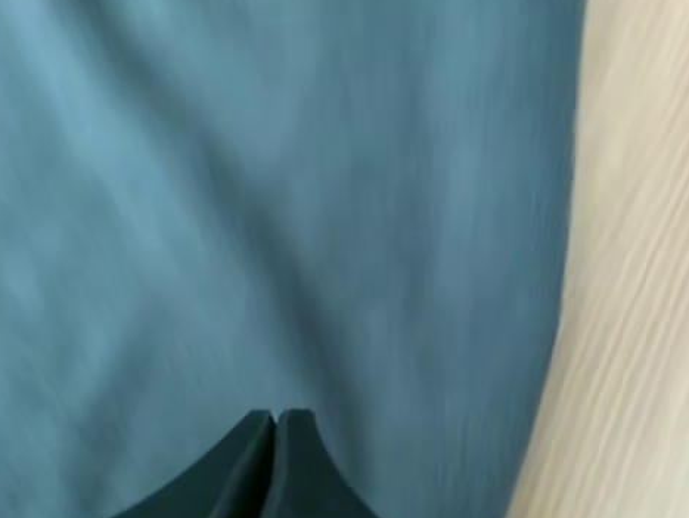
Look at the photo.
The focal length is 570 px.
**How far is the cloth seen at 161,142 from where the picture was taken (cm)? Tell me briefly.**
Approximately 22.3 cm.

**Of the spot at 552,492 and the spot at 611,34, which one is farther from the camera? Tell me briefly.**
Looks like the spot at 611,34.

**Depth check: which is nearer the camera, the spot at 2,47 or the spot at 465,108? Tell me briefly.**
The spot at 465,108, it seems.

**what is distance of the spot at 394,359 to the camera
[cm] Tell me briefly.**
About 17.9 cm from the camera.

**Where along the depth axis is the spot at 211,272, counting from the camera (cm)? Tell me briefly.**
Looks like 19.8 cm.

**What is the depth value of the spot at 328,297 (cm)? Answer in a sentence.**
The spot at 328,297 sits about 18.9 cm away.

